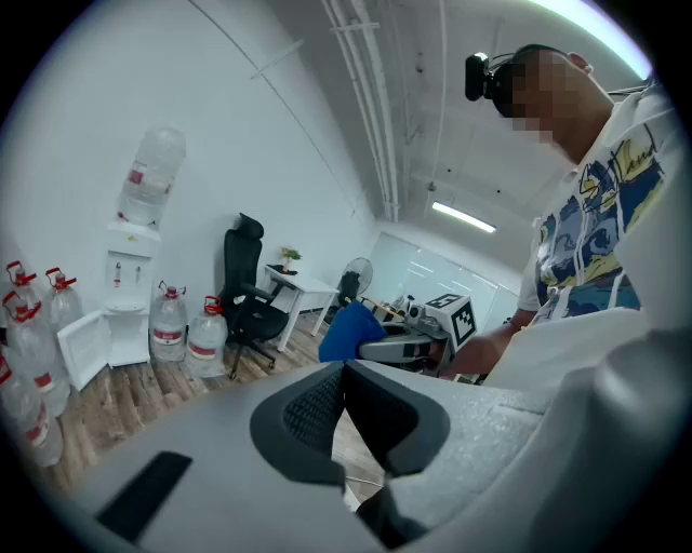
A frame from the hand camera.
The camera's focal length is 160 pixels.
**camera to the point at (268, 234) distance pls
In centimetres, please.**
It's 153.6 centimetres away.

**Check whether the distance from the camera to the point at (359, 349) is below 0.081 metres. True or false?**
False.

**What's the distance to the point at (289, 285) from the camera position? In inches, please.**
60.1 inches.

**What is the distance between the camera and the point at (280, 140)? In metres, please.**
It's 1.134 metres away.

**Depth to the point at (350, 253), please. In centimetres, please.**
I'd say 362.3 centimetres.

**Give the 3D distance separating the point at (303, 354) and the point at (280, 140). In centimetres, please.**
The distance is about 218.6 centimetres.

